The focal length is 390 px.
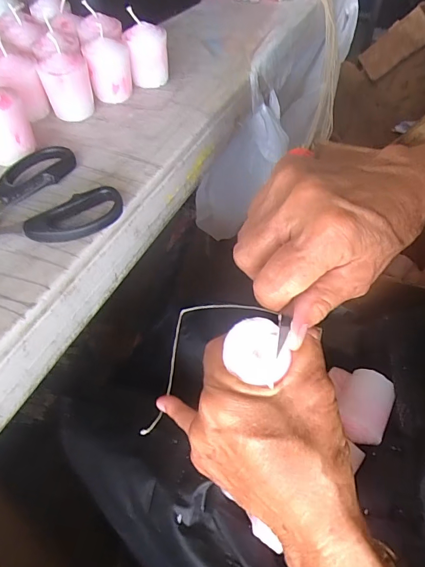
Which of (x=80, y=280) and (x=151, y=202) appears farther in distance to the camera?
(x=151, y=202)

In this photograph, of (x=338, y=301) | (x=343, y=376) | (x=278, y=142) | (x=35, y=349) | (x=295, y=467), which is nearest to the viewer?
(x=295, y=467)

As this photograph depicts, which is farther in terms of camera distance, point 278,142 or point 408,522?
point 278,142

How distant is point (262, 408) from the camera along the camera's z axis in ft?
0.623

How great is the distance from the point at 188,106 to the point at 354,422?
11.30 inches

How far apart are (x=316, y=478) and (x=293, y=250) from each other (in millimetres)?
104

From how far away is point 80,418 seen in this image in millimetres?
348

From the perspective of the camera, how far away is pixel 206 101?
1.138 ft

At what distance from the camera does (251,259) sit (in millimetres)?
214

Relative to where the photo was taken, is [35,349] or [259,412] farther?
[35,349]

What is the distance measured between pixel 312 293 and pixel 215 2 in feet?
1.567

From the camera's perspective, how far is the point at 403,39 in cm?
91.4

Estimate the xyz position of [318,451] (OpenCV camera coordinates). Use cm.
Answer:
(4.8, 7.6, 17.7)

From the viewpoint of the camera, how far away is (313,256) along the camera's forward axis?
0.187 metres

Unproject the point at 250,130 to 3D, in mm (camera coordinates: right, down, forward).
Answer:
(46, -182, 469)

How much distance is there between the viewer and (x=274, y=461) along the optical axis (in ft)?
0.590

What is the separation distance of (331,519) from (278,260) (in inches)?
4.62

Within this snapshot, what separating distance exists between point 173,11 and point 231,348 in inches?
18.04

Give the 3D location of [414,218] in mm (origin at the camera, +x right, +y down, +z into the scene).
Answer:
(110, -36, 213)

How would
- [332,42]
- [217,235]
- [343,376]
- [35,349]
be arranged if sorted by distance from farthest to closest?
[217,235] → [332,42] → [343,376] → [35,349]

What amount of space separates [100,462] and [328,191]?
28.6 centimetres

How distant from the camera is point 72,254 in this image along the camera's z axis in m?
0.241

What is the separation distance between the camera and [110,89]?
0.341m
